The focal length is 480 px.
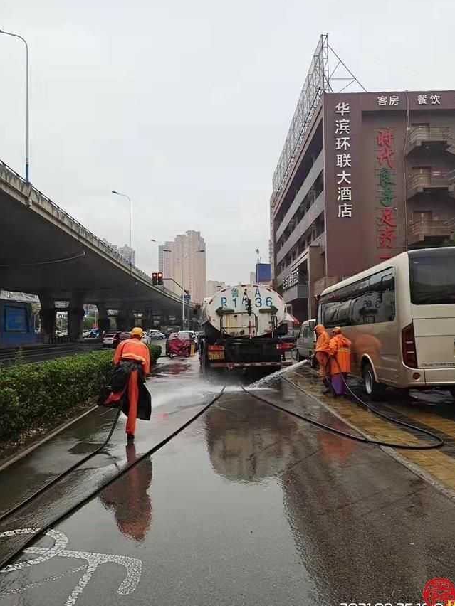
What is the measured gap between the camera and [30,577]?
10.6ft

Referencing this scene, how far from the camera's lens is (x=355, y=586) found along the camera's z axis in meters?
3.05

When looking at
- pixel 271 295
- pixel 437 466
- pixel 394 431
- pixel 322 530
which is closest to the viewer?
pixel 322 530

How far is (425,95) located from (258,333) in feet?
90.1

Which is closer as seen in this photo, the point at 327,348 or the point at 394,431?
the point at 394,431

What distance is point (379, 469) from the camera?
547cm

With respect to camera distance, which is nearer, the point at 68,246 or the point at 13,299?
the point at 68,246

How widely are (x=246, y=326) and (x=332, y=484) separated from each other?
10.9 meters

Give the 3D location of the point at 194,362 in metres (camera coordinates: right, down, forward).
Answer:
(-1.64, 2.91, 23.66)

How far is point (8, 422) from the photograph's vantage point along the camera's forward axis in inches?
245

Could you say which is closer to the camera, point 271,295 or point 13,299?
point 271,295

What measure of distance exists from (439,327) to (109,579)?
6.83 m

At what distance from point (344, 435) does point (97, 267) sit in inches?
1470

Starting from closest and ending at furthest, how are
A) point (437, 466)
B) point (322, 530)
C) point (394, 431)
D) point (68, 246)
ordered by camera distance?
point (322, 530) < point (437, 466) < point (394, 431) < point (68, 246)

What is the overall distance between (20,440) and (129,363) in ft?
6.07

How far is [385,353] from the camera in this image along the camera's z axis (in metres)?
9.19

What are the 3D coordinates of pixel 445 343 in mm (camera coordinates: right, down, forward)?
(3687, 680, 8195)

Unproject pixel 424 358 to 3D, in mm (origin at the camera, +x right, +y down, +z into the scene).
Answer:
(3319, 931, 8182)

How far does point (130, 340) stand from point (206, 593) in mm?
4809

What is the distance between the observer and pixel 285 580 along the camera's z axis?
10.3 feet

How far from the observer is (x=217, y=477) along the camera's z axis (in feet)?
17.4

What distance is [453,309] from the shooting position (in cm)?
822

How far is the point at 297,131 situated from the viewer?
153 feet
